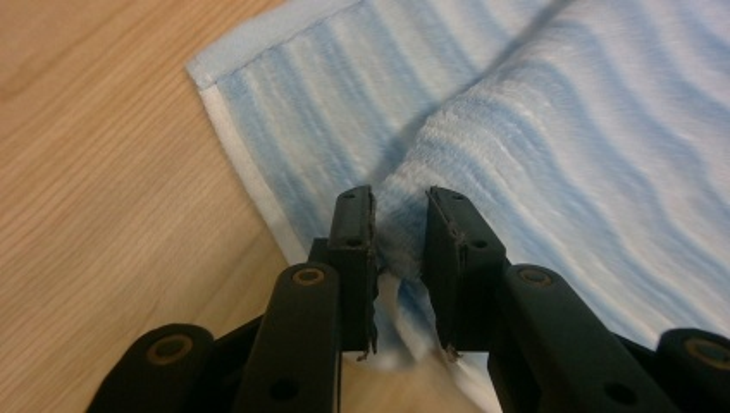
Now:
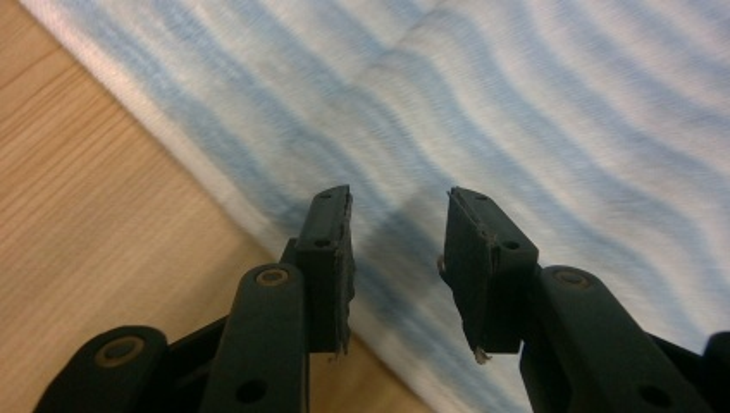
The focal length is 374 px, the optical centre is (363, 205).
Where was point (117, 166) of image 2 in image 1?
[189, 102]
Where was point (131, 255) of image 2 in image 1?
[204, 178]
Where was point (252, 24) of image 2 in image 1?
out of view
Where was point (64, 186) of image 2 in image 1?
[145, 120]
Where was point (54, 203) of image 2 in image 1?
[137, 135]
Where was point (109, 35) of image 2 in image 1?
out of view
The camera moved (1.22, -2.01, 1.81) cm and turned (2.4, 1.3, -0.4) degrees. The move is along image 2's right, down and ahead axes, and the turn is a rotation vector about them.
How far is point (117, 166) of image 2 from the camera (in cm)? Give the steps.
Match in image 1: (189, 102)
Lens distortion: small
With the camera's turn undone = (189, 102) rotated by (-2.4, -1.3, 0.4) degrees = (181, 116)
Parallax in x = 181 - 117 = 64 px
Pixels from centre = 181 - 363 = -182 px
Depth = (focal length * move right - pixels from centre * move ahead) / parallax = (374 * 1.22 - (-182) * 1.81) / 64 = (456.28 - (-329.42)) / 64 = 785.7 / 64 = 12.3 cm
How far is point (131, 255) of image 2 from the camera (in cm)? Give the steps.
Match in image 1: (204, 178)
Lens distortion: small
With the camera's turn undone = (204, 178) rotated by (-2.4, -1.3, 0.4) degrees = (194, 192)
Parallax in x = 194 - 131 = 63 px
Pixels from centre = 194 - 363 = -169 px
Depth = (focal length * move right - pixels from centre * move ahead) / parallax = (374 * 1.22 - (-169) * 1.81) / 63 = (456.28 - (-305.89)) / 63 = 762.17 / 63 = 12.1 cm
